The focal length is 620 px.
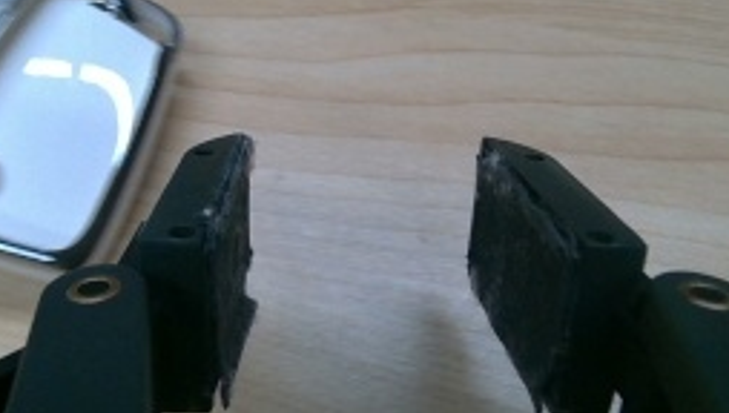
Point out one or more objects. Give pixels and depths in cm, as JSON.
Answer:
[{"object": "fob", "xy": [41, 136], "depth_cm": 11.8}]

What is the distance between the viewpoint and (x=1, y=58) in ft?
0.401

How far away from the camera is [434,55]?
0.157 metres

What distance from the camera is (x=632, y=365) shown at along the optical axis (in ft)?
0.246

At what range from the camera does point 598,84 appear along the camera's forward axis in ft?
0.509

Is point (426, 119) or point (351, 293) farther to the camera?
point (426, 119)

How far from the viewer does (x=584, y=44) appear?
162 millimetres

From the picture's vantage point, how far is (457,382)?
0.384ft

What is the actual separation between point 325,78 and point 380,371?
0.233 feet

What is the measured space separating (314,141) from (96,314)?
0.272 feet

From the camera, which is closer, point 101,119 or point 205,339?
point 205,339

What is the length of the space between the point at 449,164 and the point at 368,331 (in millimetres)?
43

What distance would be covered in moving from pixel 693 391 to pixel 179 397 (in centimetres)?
5.6

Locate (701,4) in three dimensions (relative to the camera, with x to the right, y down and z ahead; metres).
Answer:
(0.090, -0.055, 0.172)

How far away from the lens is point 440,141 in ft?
0.470

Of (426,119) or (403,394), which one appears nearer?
(403,394)

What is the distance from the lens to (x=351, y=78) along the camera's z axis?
0.496 feet

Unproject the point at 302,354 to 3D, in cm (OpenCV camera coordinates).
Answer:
(-1.2, 2.7, 11.7)
